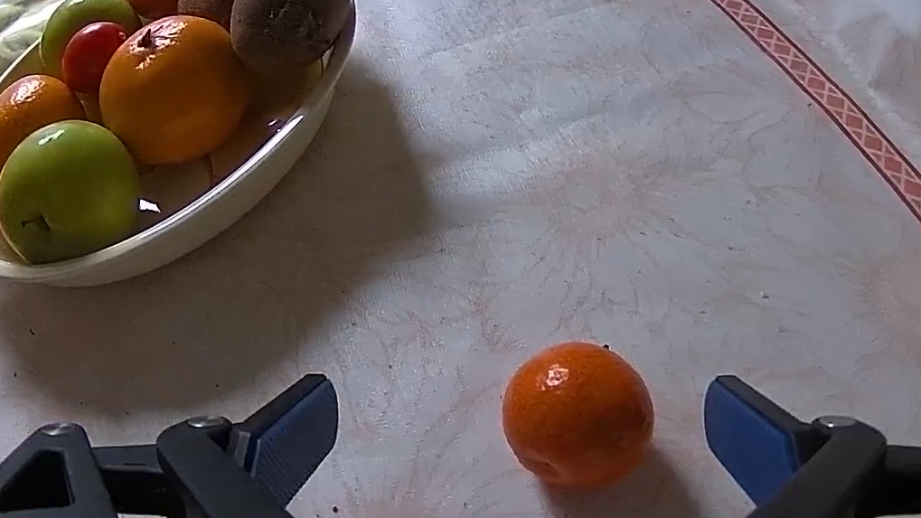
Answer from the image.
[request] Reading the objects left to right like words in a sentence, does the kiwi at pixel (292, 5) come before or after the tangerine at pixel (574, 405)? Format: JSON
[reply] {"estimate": "before"}
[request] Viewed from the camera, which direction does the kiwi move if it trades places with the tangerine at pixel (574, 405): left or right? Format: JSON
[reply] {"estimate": "right"}
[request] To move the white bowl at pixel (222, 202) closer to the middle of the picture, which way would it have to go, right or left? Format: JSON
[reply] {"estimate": "right"}
